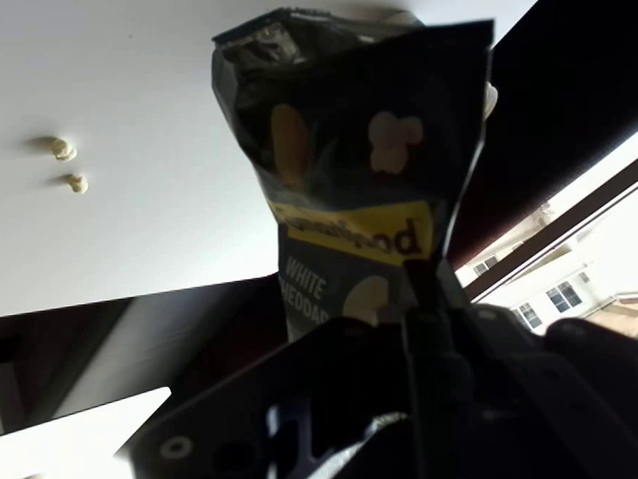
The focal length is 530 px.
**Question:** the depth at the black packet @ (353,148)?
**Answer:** ~13.5 centimetres

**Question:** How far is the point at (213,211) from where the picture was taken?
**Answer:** ~67.4 centimetres

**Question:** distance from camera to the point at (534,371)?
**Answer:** ~9.8 centimetres

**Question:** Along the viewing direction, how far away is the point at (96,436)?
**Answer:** ~128.5 centimetres

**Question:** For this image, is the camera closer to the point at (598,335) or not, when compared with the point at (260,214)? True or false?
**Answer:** True

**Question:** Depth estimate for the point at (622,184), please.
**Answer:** ~117.7 centimetres

